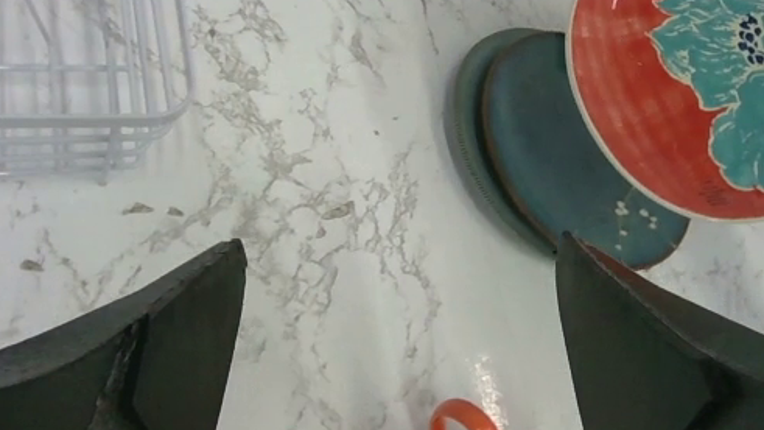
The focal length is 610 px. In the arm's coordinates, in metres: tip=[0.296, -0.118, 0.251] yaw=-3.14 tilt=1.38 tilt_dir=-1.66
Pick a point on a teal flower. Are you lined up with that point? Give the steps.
Teal flower: at (758, 11)
Spot straight below the gripper: (215, 390)
Error right in the picture ≈ 0.312 m
Error up in the picture ≈ 0.254 m
Picture right, in the arm's axes = (cos(yaw), sin(yaw)) = (cos(-3.14), sin(-3.14)) = (-1.000, -0.002)
Picture up, in the arm's axes = (-sin(yaw), cos(yaw)) = (0.002, -1.000)
Move = error right × picture right + error up × picture up = 0.312 × (-1.000, -0.002) + 0.254 × (0.002, -1.000) = (-0.311, -0.255) m
Goal = tip + move = (0.296, -0.118) + (-0.311, -0.255) = (-0.015, -0.373) m
Distance to move = √((-0.311)² + (-0.255)²) = 0.402 m
Lined up (within 0.02 m)? 0.402 ≥ 0.02, so no
